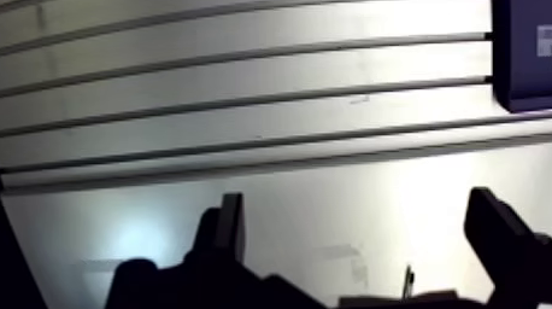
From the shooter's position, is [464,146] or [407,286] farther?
[407,286]

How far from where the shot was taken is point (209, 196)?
0.522 metres

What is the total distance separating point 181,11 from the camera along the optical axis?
1.491ft

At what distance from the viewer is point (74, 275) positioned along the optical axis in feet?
1.882

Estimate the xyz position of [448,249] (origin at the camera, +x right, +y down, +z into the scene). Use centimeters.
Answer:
(22.3, 12.3, 56.0)

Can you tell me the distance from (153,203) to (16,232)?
0.699 feet

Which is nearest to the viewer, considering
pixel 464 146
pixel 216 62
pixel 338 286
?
pixel 216 62

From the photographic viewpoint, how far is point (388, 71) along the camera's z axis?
0.476 metres

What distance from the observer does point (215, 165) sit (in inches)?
20.51

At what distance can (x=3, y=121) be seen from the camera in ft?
1.634

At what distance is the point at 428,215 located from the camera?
539 mm

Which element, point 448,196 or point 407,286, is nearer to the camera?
point 448,196

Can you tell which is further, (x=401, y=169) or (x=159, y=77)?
(x=401, y=169)

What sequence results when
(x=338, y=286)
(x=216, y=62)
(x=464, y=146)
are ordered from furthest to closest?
1. (x=338, y=286)
2. (x=464, y=146)
3. (x=216, y=62)

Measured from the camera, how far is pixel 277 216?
0.535m

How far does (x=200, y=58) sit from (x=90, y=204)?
0.223 metres

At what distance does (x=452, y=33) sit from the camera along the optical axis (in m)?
0.462

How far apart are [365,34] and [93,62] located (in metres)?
0.293

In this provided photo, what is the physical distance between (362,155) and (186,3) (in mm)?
252

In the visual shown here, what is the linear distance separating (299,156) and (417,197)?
5.89 inches

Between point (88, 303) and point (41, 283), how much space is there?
75 millimetres

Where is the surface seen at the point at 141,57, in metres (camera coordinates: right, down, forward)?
(-0.142, -0.103, 0.470)

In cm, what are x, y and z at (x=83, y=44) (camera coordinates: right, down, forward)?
(-20.9, -11.9, 46.3)
